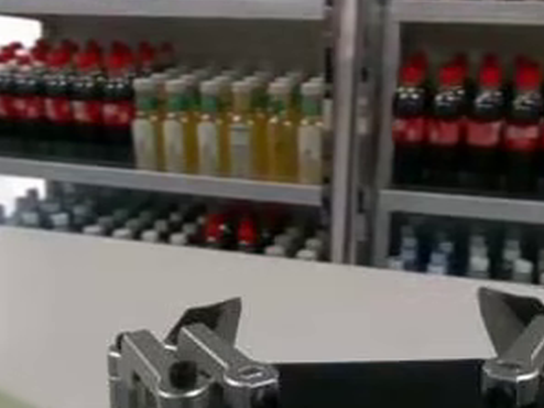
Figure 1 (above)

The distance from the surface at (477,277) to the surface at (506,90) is 365 mm.
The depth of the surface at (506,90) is 1127 mm.
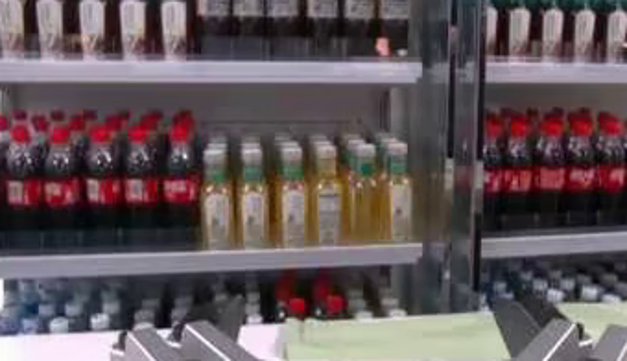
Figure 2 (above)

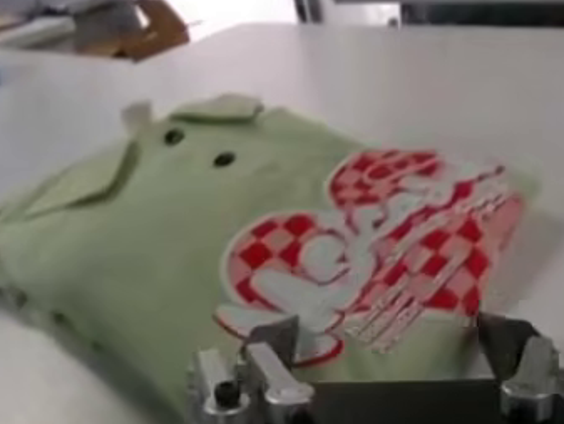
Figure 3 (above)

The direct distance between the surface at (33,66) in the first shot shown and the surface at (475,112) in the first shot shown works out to 956 mm.
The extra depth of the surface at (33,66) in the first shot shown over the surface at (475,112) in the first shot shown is 324 mm.
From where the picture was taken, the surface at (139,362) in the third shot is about 236 mm away.
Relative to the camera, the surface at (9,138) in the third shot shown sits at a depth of 630 mm.
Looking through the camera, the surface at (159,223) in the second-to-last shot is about 1162 mm away.
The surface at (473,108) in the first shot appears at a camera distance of 1070 mm.
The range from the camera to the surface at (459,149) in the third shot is 364 mm.
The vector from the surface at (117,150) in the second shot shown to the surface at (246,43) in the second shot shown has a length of 314 mm.
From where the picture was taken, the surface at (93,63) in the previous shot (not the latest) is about 1093 mm away.
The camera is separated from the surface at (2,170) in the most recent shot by 553 mm.
